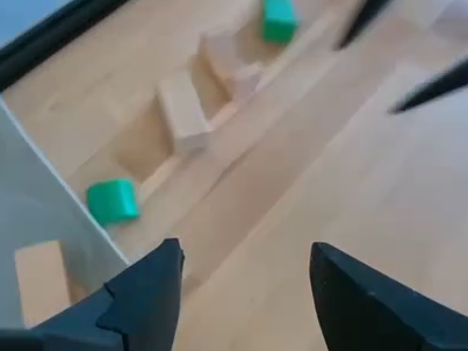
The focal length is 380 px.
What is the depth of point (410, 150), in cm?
36.5
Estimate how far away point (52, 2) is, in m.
0.362
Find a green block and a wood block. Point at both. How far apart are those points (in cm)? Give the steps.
Green block: at (113, 206), depth ≈ 29.3 cm
Wood block: at (188, 124), depth ≈ 31.0 cm
Gap in the image plane ≈ 8.8 cm
Depth gap = 31.0 - 29.3 = 1.7 cm
Distance = √(gap in the image plane² + depth gap²) = √(8.8² + 1.7²) = 9.0 cm
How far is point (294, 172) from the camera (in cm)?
34.1
